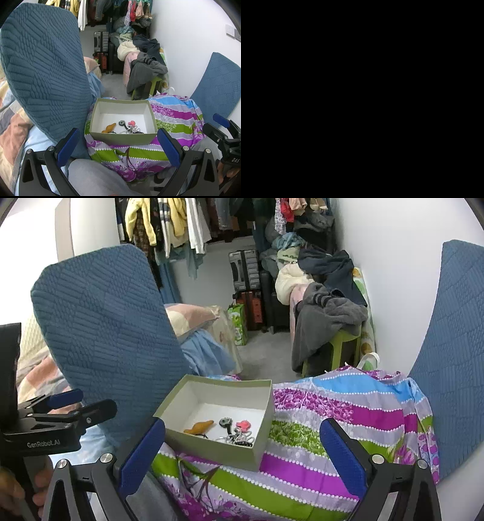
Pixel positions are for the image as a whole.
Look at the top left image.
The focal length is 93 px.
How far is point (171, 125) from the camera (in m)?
0.449
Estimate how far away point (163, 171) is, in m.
0.436
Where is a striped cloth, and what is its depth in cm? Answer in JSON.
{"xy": [173, 117], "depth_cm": 49.6}
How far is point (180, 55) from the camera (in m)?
0.721
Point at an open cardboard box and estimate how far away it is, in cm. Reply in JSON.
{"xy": [123, 137], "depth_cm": 30.6}
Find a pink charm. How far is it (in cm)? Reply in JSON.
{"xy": [131, 123], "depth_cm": 44.6}
